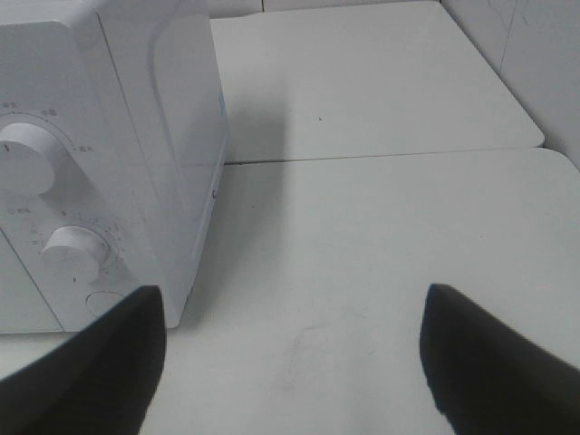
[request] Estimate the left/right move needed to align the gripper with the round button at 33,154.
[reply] Close to 131 mm left.
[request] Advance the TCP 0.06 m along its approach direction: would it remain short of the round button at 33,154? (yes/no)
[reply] Yes.
